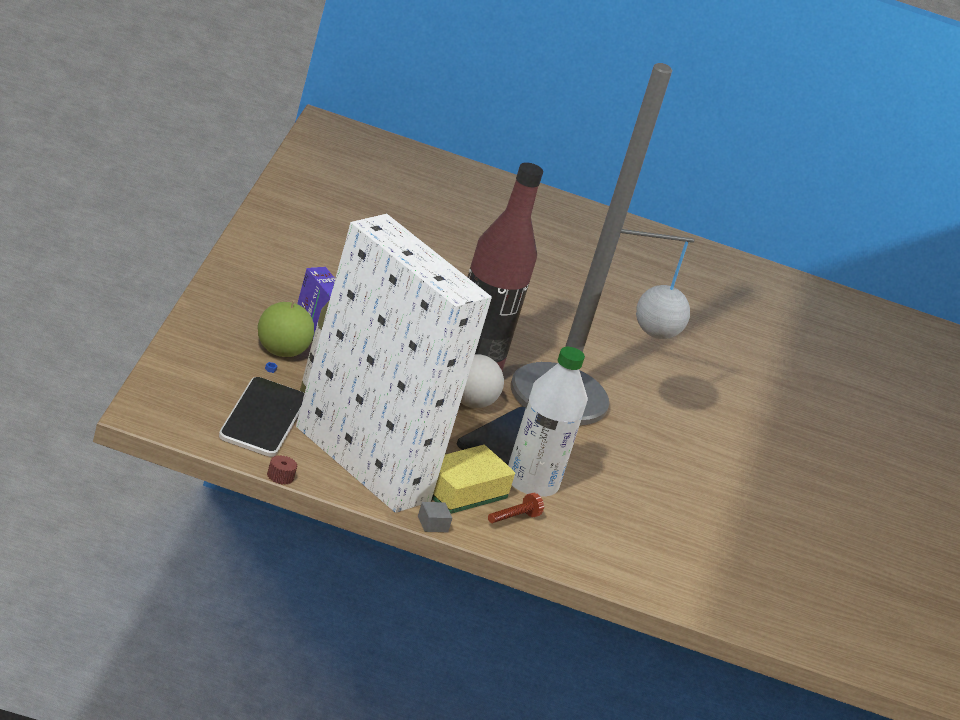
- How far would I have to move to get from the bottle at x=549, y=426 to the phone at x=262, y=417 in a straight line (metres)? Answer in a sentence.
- My estimate is 0.34 meters.
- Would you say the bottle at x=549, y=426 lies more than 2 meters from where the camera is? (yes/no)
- Yes.
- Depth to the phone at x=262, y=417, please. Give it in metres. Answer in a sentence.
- I'd say 3.94 meters.
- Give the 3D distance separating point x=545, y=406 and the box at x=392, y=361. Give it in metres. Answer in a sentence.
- I'd say 0.21 meters.
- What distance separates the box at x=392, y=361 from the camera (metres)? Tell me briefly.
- Close to 3.80 meters.
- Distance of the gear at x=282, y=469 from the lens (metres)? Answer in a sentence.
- It's 3.84 meters away.
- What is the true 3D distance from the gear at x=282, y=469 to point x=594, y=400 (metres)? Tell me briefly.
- Close to 0.50 meters.
